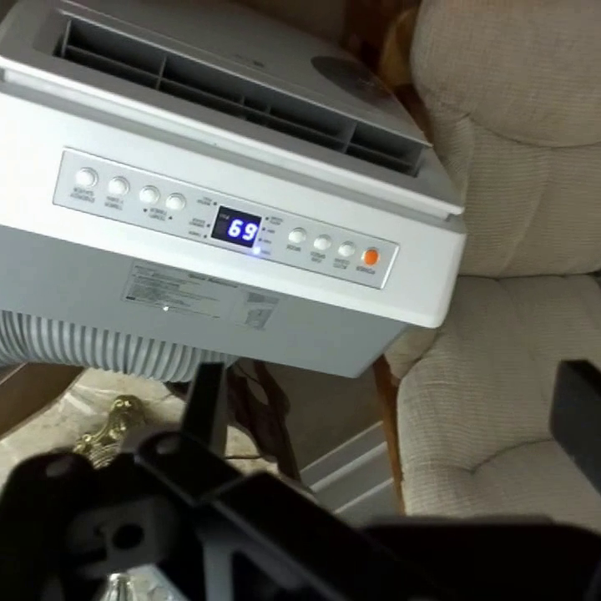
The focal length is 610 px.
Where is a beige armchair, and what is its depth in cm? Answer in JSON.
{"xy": [568, 86], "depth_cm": 91.0}
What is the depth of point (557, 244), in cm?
113.0
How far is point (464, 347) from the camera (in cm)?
100.6
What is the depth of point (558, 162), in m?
1.033
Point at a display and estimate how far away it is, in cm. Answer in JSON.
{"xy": [234, 230], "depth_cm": 53.9}
